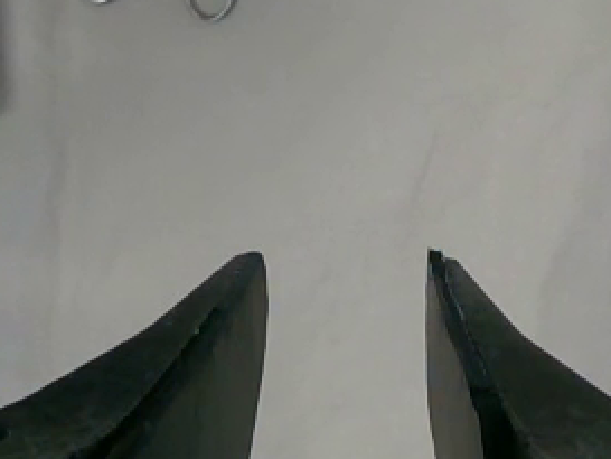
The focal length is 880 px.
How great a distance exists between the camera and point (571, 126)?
1.101 ft

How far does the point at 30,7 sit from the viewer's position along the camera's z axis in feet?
1.293

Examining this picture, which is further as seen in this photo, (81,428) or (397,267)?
(397,267)

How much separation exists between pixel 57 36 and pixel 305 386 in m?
0.188

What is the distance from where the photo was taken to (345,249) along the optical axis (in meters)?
0.372

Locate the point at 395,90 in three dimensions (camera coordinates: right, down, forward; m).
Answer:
(0.037, -0.056, 0.354)

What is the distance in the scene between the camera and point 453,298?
0.122m

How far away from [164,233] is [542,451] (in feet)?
1.095

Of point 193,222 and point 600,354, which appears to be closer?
point 600,354

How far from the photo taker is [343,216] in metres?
0.369

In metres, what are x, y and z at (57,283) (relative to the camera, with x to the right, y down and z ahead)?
(-0.113, 0.024, 0.415)

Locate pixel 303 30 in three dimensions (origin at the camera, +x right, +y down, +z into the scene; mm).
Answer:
(-1, -82, 360)

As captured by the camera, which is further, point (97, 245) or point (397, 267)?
point (97, 245)

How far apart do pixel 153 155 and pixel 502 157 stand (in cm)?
15.1

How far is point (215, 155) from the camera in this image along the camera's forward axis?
381 mm

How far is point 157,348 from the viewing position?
0.348ft

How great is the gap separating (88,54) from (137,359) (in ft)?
1.022

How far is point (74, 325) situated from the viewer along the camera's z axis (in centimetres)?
41.6

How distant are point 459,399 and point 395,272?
0.270m

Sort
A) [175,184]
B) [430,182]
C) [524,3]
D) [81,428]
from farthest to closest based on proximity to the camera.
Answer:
[175,184], [430,182], [524,3], [81,428]

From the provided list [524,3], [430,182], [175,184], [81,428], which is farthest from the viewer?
[175,184]

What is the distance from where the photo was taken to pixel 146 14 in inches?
14.92
